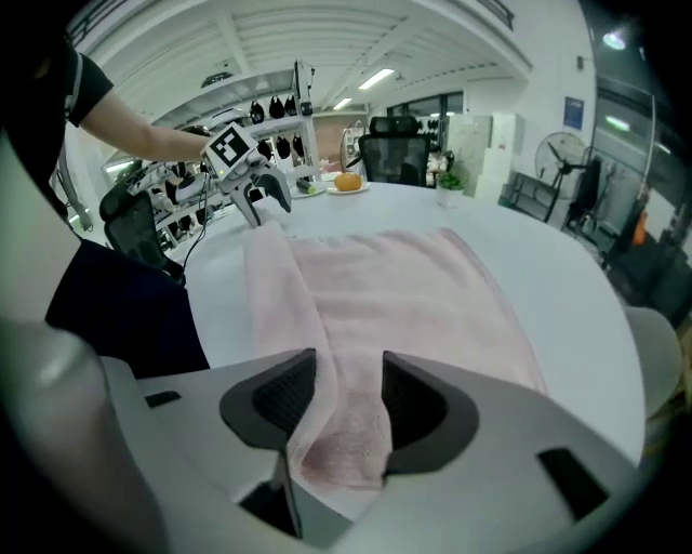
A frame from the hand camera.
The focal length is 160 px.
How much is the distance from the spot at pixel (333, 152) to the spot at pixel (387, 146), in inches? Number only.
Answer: 195.6
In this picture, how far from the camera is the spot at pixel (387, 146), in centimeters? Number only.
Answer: 97.9
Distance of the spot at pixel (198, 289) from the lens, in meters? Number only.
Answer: 0.231
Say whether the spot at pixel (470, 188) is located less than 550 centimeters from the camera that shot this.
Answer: Yes
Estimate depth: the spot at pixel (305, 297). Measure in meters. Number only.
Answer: 0.180
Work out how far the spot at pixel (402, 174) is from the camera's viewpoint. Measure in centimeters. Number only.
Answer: 105.2
